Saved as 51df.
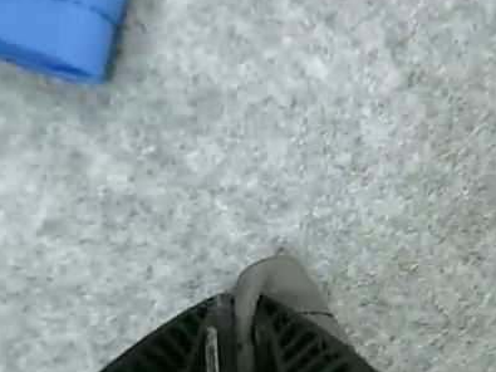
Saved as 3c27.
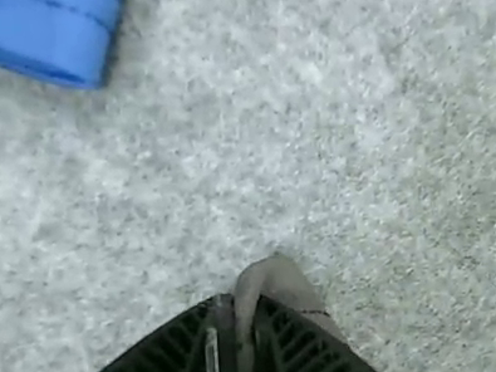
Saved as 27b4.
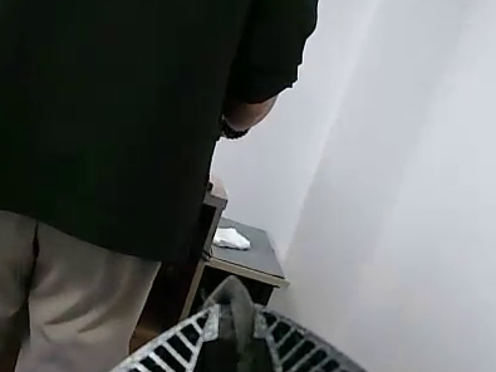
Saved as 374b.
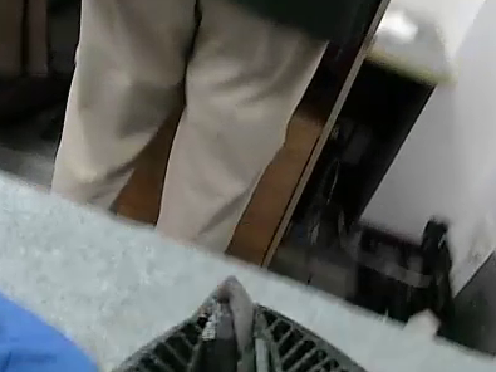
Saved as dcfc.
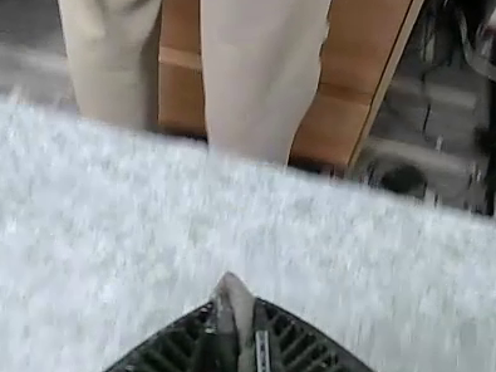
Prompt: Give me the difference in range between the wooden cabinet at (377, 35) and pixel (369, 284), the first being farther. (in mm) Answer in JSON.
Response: {"result_mm": 588}

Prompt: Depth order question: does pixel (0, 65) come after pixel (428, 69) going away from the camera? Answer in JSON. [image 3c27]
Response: {"result": false}

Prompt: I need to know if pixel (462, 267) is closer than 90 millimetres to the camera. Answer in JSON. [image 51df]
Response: {"result": false}

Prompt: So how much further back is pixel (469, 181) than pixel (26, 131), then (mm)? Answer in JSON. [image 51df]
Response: {"result_mm": 22}

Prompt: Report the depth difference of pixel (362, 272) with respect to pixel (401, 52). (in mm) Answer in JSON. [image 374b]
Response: {"result_mm": 344}

